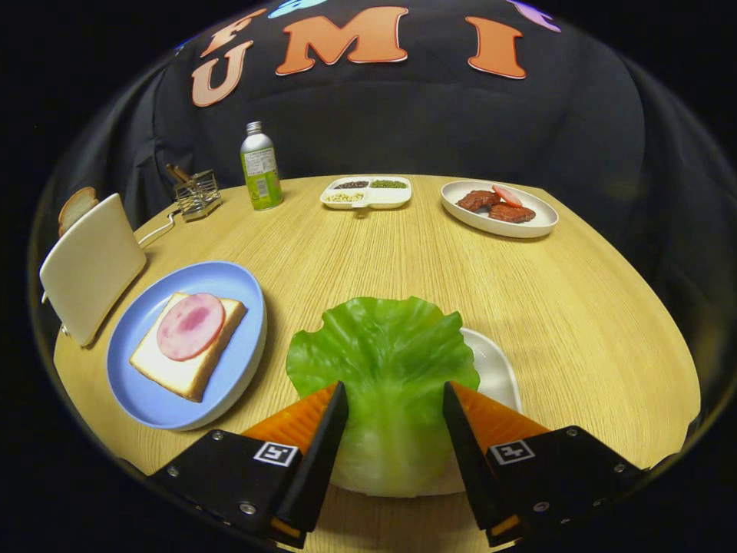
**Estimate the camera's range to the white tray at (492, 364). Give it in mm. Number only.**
150

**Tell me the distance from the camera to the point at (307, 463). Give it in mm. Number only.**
63

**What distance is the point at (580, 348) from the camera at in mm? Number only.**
158

